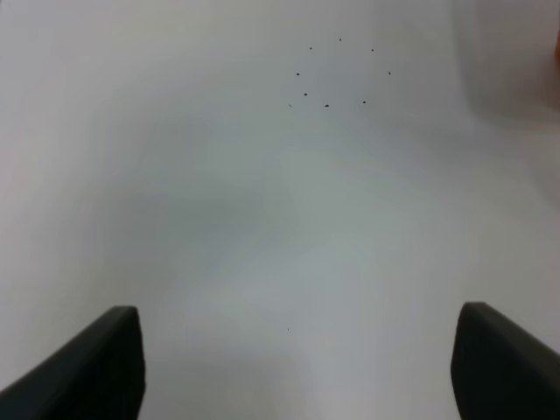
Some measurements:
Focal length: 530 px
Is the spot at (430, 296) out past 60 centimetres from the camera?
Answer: nope
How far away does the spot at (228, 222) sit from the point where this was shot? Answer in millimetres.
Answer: about 414 millimetres
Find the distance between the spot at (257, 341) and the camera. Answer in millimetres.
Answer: about 366 millimetres
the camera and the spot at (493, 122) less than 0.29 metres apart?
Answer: nope
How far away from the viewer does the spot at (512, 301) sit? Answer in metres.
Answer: about 0.374 metres
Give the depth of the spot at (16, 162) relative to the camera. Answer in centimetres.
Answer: about 45.0 centimetres
